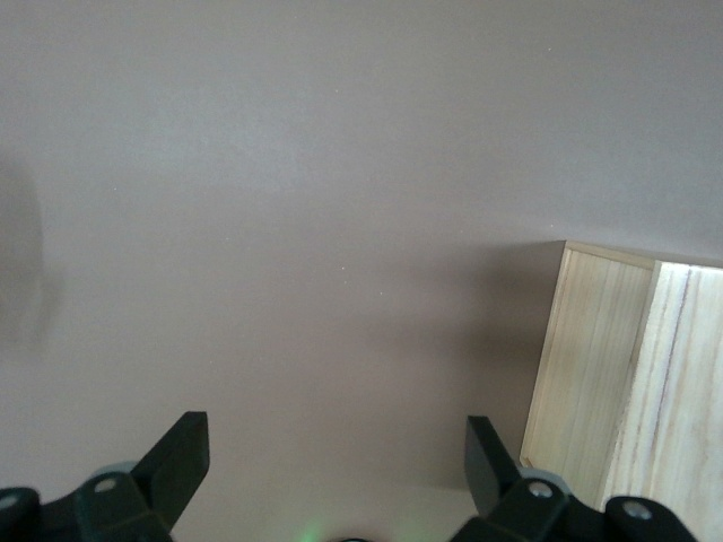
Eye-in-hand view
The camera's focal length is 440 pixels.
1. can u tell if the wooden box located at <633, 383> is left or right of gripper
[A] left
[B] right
[B]
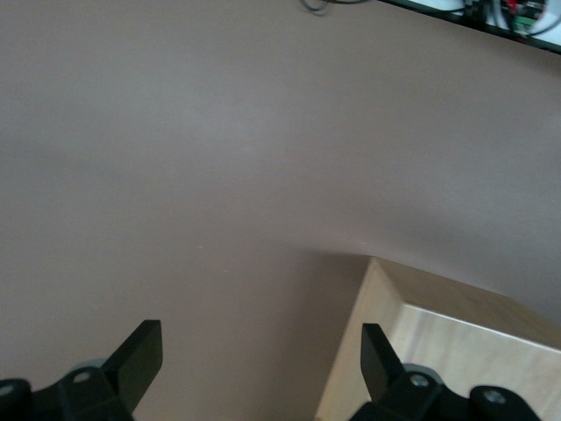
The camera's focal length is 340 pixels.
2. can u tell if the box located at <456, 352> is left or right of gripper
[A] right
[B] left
[A]
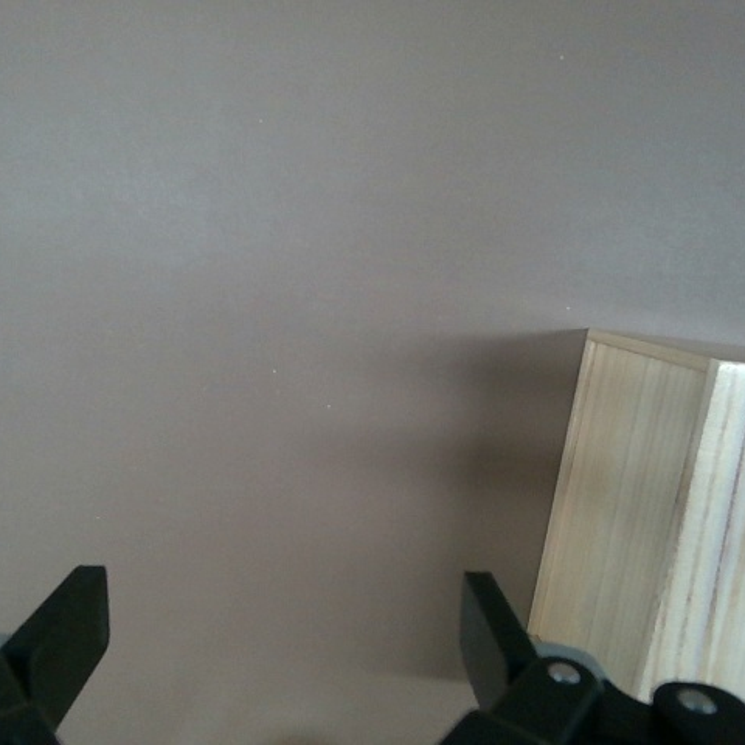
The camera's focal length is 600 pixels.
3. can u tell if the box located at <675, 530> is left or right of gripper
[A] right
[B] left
[A]
